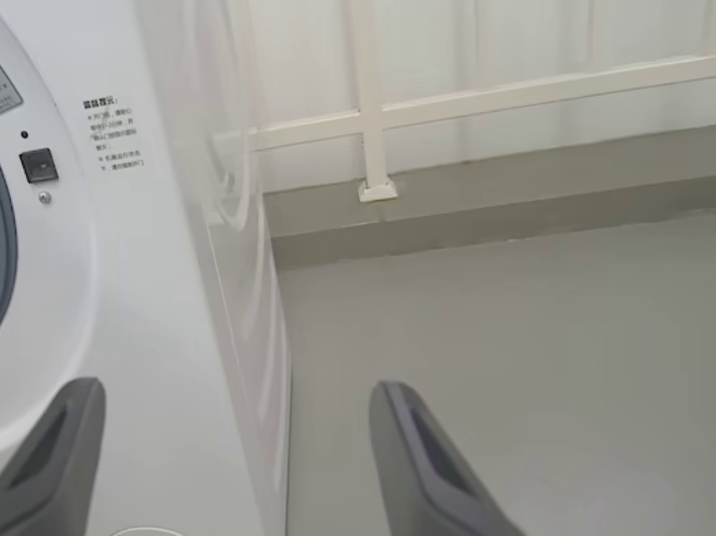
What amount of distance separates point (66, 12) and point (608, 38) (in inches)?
48.17

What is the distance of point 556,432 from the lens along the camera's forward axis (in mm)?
853

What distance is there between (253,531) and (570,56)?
1167 mm

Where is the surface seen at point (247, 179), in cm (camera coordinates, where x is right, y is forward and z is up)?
(-13.1, 79.0, 10.4)

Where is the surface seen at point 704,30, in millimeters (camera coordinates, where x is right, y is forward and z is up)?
(612, 1405, 424)

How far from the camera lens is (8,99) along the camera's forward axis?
1.394ft

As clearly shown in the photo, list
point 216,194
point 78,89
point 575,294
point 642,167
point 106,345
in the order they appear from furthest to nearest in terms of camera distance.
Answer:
point 642,167 → point 575,294 → point 216,194 → point 106,345 → point 78,89

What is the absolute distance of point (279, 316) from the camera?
0.932 m

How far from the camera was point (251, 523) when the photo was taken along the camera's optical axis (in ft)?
1.884

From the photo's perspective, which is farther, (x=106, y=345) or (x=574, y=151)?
(x=574, y=151)

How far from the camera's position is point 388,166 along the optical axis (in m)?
1.555

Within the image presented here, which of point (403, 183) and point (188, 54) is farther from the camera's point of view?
point (403, 183)

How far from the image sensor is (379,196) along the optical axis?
4.689 ft

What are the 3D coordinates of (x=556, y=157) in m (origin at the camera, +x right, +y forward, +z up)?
(0.392, 1.519, 0.221)

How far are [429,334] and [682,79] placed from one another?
2.366 feet

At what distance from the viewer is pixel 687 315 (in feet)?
3.485

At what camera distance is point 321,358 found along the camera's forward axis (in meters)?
1.053

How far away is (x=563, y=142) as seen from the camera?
5.180 ft

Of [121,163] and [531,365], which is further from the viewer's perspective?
[531,365]

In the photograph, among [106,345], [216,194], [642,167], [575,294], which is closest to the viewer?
[106,345]

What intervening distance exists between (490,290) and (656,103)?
633 mm

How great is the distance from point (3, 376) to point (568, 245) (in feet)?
3.408

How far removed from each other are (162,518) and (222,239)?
0.257 meters
